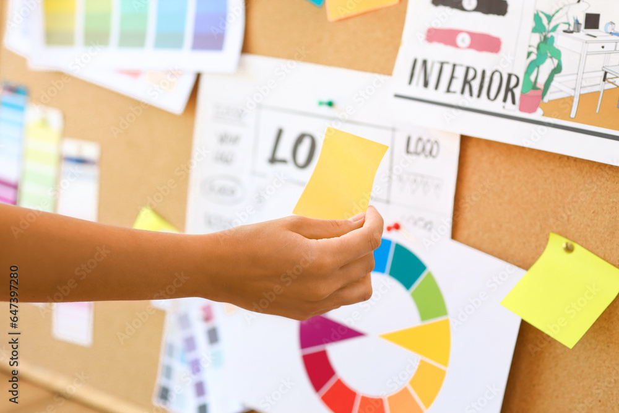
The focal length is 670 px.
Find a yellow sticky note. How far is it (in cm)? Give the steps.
Location: (341, 177)
Opposite edges: (315, 217), (365, 140)
Apparent span = √((365 - 315)² + (217 - 140)²) = 92 px
True span ≈ 6.8 cm
Distance = focal length · true span / apparent span = 670 · 6.8 / 92 = 49.5 cm
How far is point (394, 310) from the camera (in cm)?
54.8
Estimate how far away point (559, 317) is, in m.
0.488
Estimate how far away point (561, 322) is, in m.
0.488
